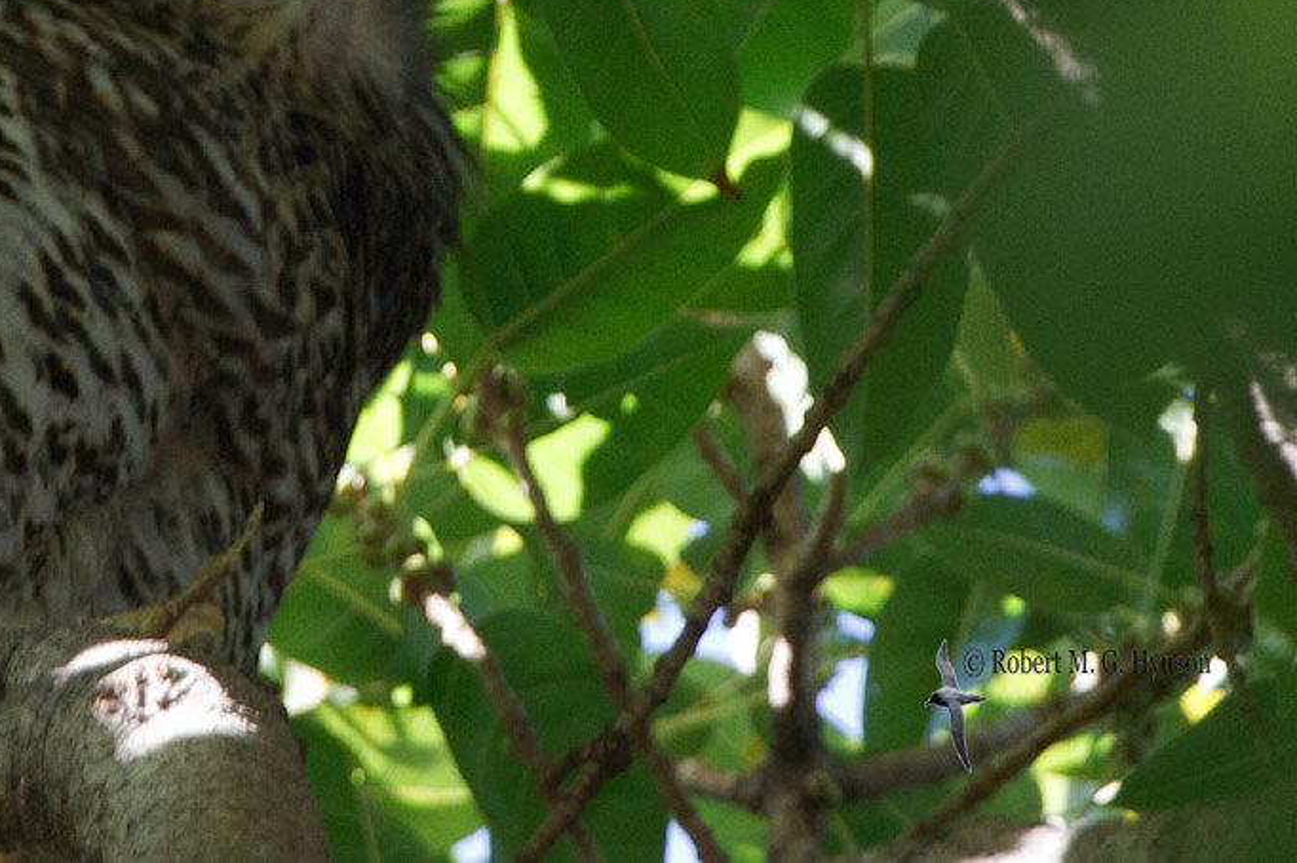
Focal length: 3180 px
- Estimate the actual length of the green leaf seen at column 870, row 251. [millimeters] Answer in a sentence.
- The length of the green leaf seen at column 870, row 251 is about 116 mm.
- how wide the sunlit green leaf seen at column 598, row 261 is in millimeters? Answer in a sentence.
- The span of the sunlit green leaf seen at column 598, row 261 from edge to edge is 59 mm.
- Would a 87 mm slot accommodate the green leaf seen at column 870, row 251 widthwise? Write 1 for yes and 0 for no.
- 1
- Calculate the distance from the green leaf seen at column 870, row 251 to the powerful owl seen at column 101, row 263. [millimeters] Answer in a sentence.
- The 3D distance between the green leaf seen at column 870, row 251 and the powerful owl seen at column 101, row 263 comes to 229 mm.
